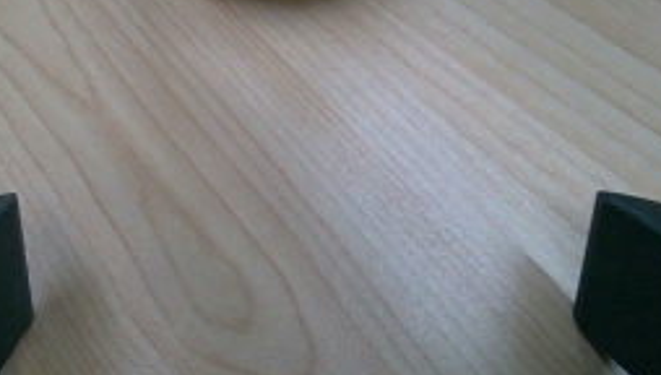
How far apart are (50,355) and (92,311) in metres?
0.012

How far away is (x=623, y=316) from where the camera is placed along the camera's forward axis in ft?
0.298

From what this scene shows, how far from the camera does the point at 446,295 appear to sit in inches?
4.97

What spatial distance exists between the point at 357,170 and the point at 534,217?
0.041m

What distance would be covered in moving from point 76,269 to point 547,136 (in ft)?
0.380

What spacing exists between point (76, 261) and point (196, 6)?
0.253ft

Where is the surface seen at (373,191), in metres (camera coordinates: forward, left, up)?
(0.134, -0.009, -0.001)

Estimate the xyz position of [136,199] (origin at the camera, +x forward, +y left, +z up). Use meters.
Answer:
(0.125, 0.044, -0.003)

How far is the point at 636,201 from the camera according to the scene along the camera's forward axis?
0.091 meters

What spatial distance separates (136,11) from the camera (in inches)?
5.83

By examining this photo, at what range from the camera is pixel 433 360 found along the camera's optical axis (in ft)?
0.393

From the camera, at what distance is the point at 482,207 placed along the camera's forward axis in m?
0.137

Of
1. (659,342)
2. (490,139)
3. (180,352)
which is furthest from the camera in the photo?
(490,139)

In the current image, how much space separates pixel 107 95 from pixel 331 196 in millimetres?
61

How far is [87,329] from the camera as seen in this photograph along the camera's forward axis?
4.40 inches

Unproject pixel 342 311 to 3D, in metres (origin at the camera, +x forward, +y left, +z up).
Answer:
(0.121, -0.002, -0.026)

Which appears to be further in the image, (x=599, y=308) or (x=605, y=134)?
(x=605, y=134)

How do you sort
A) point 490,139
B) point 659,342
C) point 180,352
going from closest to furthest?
point 659,342 → point 180,352 → point 490,139

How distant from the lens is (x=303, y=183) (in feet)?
0.435

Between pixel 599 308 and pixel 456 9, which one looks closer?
pixel 599 308

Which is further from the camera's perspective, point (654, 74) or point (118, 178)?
point (654, 74)

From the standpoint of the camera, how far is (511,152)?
0.144 meters

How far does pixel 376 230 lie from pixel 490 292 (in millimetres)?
27
